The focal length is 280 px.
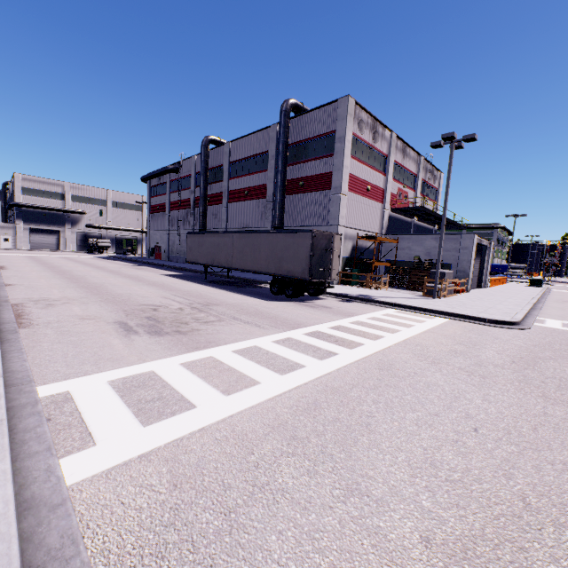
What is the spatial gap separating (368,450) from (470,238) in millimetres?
25176

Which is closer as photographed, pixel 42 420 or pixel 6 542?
pixel 6 542

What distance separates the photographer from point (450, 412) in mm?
5004

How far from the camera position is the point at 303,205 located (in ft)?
85.4

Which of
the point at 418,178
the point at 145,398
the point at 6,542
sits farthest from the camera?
the point at 418,178

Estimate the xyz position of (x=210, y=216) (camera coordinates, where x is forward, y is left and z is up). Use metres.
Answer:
(36.91, 9.51, 8.82)

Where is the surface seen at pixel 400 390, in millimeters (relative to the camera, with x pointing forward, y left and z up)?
(5746, -2361, -2146)

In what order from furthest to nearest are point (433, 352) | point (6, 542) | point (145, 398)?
point (433, 352) > point (145, 398) > point (6, 542)

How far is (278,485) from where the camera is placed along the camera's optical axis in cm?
320

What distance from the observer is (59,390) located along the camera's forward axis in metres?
4.93

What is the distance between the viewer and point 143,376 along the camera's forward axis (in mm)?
5625

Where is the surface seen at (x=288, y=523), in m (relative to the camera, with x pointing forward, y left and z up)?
(2.75, -0.05, -2.32)

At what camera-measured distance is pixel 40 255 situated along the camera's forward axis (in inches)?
1751

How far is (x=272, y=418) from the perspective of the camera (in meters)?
4.48

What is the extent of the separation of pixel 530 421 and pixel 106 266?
3521cm

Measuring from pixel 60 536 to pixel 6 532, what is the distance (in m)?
0.40

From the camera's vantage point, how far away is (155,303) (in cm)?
1292

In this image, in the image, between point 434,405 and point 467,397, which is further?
point 467,397

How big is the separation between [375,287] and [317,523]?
937 inches

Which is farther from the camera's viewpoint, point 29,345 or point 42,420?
point 29,345

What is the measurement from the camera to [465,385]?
20.2ft

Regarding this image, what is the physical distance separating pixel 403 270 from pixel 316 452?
991 inches

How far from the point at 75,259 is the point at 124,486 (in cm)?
4549
